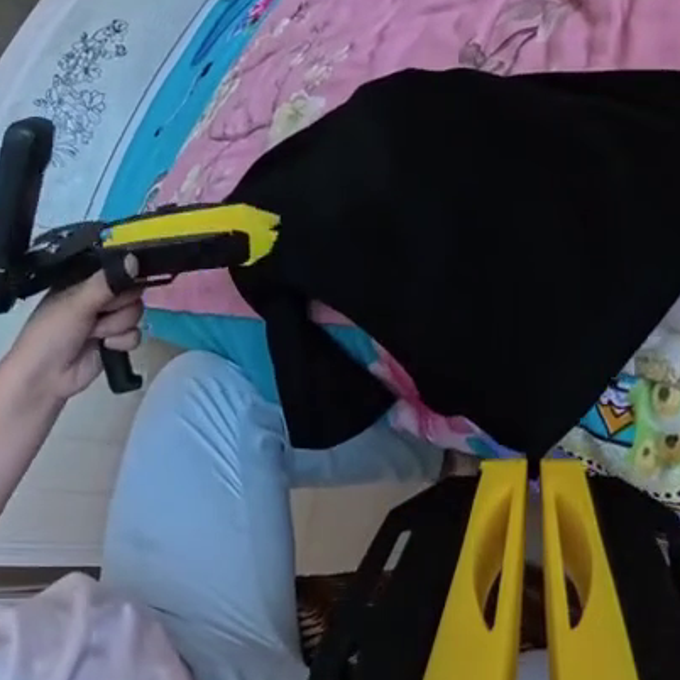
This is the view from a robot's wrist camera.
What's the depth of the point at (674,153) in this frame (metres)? 0.193 m
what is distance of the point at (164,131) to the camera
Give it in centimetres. 107.7 cm
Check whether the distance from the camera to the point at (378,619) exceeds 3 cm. yep
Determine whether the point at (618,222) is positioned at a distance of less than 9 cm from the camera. nope
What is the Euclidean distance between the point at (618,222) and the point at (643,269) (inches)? 1.1 in
